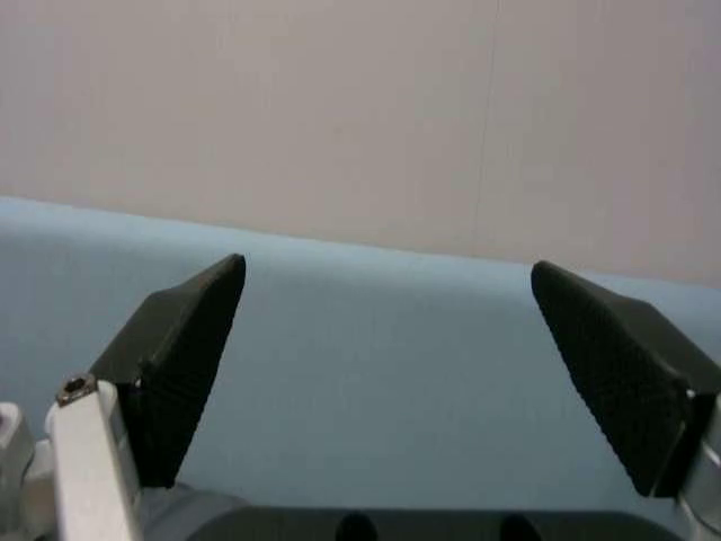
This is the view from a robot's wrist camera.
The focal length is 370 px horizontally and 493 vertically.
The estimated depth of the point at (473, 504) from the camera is 0.665 m.
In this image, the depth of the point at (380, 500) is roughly 0.678 m.
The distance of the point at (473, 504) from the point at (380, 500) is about 0.171 m.
